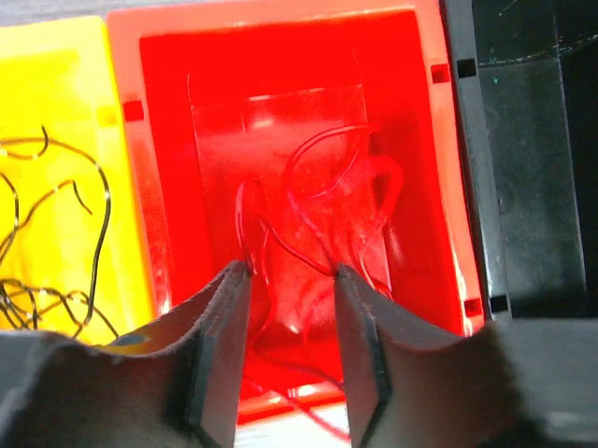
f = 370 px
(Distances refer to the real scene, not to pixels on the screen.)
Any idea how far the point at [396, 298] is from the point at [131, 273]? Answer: approx 13.4 cm
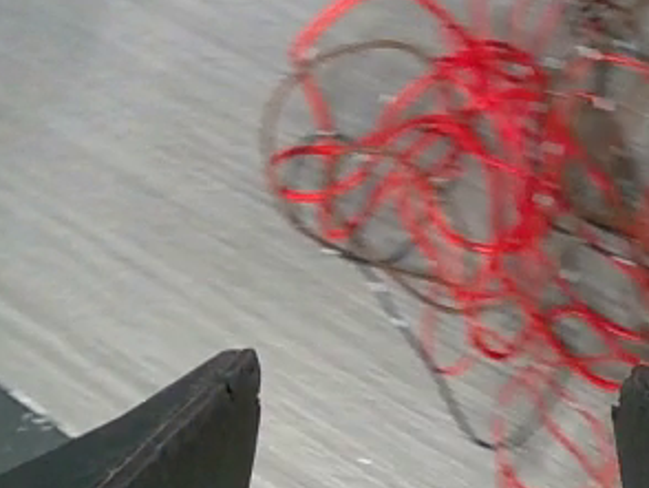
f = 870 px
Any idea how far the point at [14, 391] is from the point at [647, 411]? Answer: approx 29.9 cm
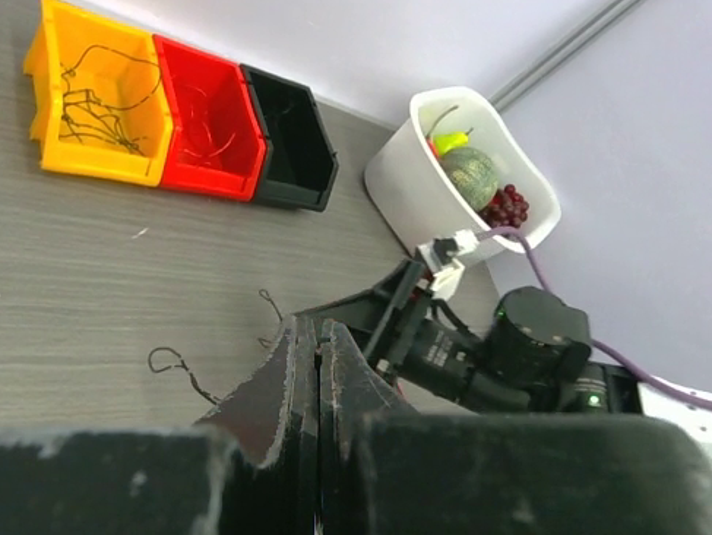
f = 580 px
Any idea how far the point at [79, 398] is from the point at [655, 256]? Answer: approx 84.7 cm
